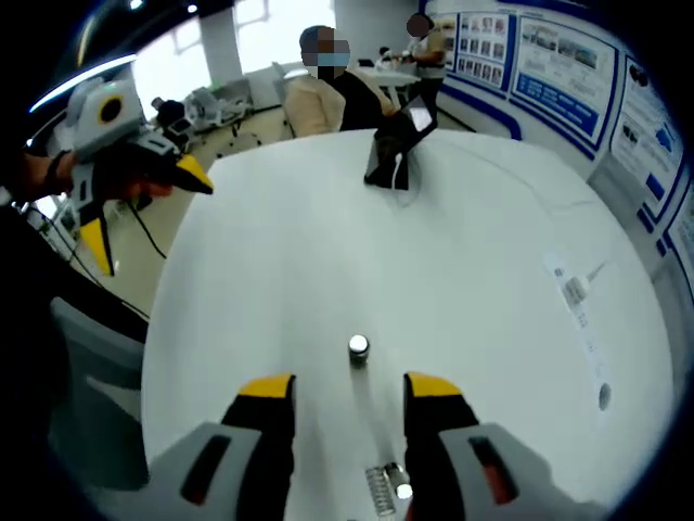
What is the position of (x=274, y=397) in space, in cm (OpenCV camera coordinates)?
(-3.2, 5.4, 8.2)

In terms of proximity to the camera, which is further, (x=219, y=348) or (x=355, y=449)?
(x=219, y=348)

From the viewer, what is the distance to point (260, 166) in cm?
40.9

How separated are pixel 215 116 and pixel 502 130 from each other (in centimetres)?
310.0

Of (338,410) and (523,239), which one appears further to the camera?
(523,239)

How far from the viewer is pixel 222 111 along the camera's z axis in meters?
1.638

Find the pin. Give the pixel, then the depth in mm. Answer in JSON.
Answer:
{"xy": [358, 347], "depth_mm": 146}

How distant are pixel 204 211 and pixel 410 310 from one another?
37.2 centimetres

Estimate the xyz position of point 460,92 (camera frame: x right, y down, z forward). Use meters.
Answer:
(1.503, -2.419, 2.151)

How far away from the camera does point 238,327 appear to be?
0.704 ft

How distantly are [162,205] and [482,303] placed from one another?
281.9cm

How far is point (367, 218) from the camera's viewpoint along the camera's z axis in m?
0.298

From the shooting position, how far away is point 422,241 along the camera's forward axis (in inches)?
10.69

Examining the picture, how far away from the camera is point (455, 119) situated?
2.498 meters

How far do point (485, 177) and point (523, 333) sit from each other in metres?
0.312

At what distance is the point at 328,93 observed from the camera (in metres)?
0.631

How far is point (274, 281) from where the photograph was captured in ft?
0.808

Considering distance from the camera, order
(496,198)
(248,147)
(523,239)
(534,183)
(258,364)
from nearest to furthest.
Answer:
(258,364)
(523,239)
(496,198)
(534,183)
(248,147)
